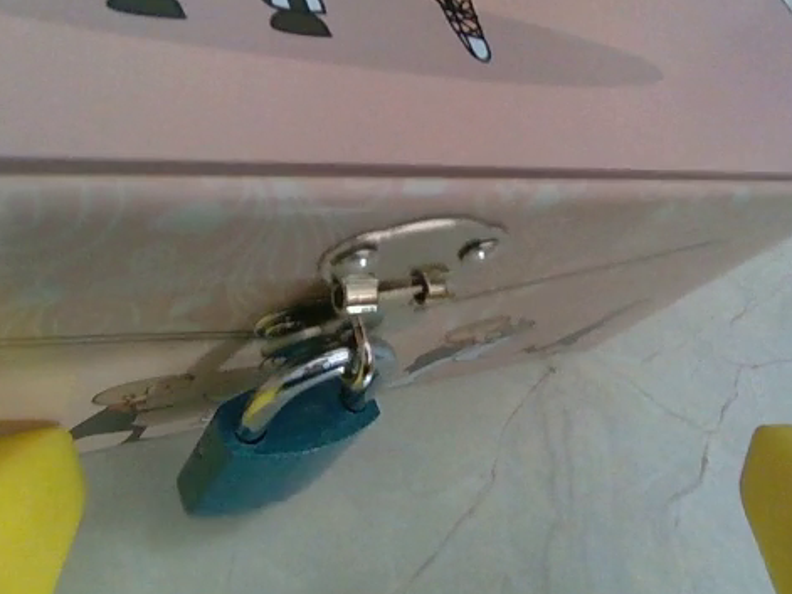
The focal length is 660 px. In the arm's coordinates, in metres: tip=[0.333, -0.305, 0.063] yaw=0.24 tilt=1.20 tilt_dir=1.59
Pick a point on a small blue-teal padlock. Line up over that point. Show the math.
Small blue-teal padlock: pixel (278, 445)
Going straight down, the gripper lands at: (297, 532)
Error right in the image ≈ -0.017 m
Error up in the image ≈ 0.003 m
Image right, in the arm's axes = (cos(yaw), sin(yaw)) = (cos(0.24), sin(0.24)) = (0.971, 0.238)
Image up, in the arm's axes = (-sin(yaw), cos(yaw)) = (-0.238, 0.971)
Move = error right * image right + error up * image up = -0.017 * (0.971, 0.238) + 0.003 * (-0.238, 0.971) = (-0.017, -0.001) m
Target = tip + move = (0.333, -0.305) + (-0.017, -0.001) = (0.316, -0.306) m
Distance to move = sqrt((-0.017)^2 + (-0.001)^2) = 0.017 m
Lined up before moving (within 0.02 m)? 0.017 < 0.02, so yes
